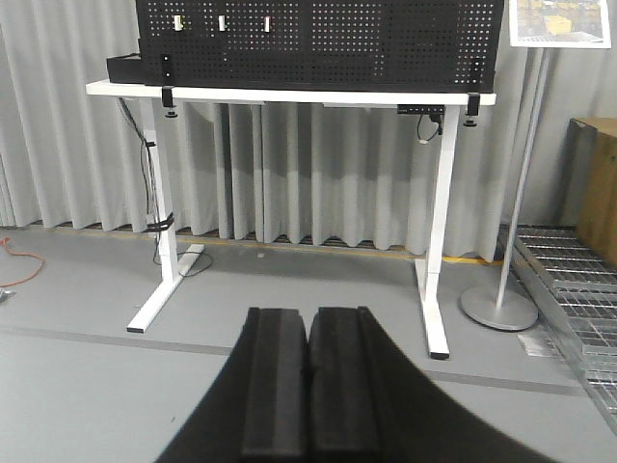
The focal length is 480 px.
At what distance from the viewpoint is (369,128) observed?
6.750ft

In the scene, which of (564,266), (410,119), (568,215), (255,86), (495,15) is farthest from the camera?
(568,215)

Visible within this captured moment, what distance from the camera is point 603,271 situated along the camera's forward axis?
172.2 centimetres

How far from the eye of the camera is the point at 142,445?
122.6 cm

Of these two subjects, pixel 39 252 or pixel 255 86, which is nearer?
pixel 255 86

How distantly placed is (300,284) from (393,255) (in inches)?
19.89

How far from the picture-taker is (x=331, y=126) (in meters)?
2.069

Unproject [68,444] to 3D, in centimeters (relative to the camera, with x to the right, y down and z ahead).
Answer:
(-60.8, 58.3, 122.5)

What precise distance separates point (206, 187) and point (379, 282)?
93.4 cm

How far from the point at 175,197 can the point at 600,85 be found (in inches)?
76.32

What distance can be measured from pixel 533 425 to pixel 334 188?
48.47 inches

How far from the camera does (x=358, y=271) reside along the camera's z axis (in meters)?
2.107

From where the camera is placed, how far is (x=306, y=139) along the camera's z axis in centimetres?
211.4

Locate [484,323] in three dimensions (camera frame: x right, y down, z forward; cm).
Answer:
(63.4, 38.8, 172.1)

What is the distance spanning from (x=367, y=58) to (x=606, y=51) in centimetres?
120.8

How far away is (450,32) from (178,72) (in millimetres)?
762

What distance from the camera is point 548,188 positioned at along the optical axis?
2186 mm

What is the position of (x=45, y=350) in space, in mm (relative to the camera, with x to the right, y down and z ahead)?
(-853, 441, 1570)

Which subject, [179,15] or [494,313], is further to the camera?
[494,313]

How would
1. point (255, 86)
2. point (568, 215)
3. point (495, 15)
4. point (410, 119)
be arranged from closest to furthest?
point (495, 15), point (255, 86), point (410, 119), point (568, 215)

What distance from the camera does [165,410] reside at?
133.6 centimetres

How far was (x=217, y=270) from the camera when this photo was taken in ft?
6.878

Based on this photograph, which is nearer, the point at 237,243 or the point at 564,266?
the point at 564,266
